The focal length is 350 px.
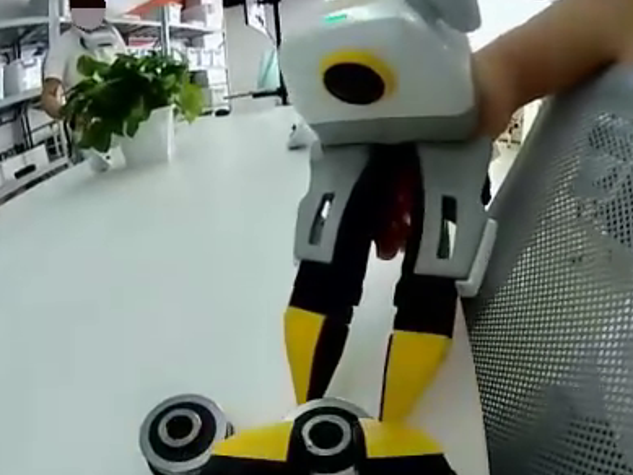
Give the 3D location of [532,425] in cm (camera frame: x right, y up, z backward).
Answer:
(10.5, -9.0, -12.4)

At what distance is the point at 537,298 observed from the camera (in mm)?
166

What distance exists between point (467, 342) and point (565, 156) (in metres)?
0.14

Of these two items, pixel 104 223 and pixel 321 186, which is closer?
pixel 321 186

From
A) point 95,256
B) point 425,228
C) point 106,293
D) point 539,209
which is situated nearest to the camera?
point 425,228

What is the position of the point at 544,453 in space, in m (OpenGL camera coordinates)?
(0.103, -0.096, -0.107)

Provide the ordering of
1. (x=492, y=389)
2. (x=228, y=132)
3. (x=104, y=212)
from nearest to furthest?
(x=492, y=389)
(x=104, y=212)
(x=228, y=132)

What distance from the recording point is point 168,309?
0.23 metres

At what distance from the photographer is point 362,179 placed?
0.15m

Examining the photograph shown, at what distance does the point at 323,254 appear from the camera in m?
0.15

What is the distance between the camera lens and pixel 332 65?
0.357ft

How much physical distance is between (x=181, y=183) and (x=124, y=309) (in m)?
0.35

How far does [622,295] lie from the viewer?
113mm

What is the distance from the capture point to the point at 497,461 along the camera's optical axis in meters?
0.12

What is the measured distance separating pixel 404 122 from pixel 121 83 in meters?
0.72

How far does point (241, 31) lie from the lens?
4999 millimetres

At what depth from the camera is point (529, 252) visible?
0.19 m

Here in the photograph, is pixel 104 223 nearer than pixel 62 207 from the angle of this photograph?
Yes

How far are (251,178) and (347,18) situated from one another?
433mm

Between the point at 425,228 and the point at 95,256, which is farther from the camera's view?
the point at 95,256

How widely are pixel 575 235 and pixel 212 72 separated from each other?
4.81 meters

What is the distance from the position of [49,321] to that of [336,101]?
0.908 ft

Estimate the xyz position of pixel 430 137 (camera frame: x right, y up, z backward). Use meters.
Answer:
(0.047, 0.043, -0.135)
